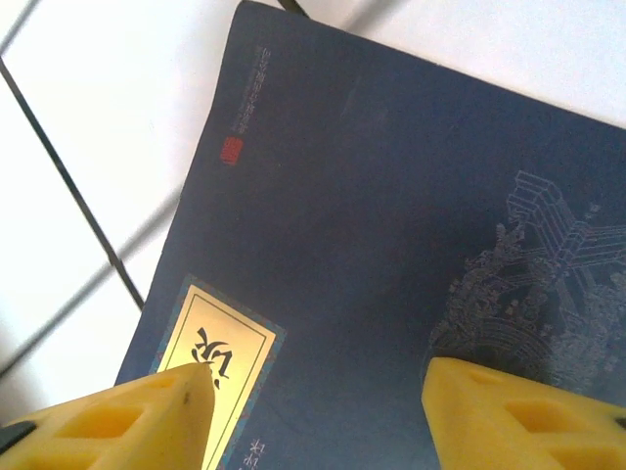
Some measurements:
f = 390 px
**Question:** What's the distance from my viewpoint to pixel (121, 424), in centimetres? Tell me briefly.
**Answer:** Close to 7.2 cm.

**Question:** Camera distance of pixel (168, 157), in centimetres? Tell me briefly.
**Answer:** 12.5 cm or so.

**Question:** What's the range from the camera to pixel (129, 114), in centimetres? Tell me briefly.
**Answer:** It's about 13.0 cm away.

**Question:** What's the depth of pixel (573, 321) in this frame, in centimetres? Tell me briefly.
**Answer:** Roughly 8.6 cm.

**Question:** Depth to pixel (475, 390), please. I need it in centimetres. Tell me briefly.
**Answer:** About 7.3 cm.

**Question:** Can you tell me which is farther away, pixel (33, 117) or pixel (125, 426)? Tell me briefly.
**Answer:** I think pixel (33, 117).

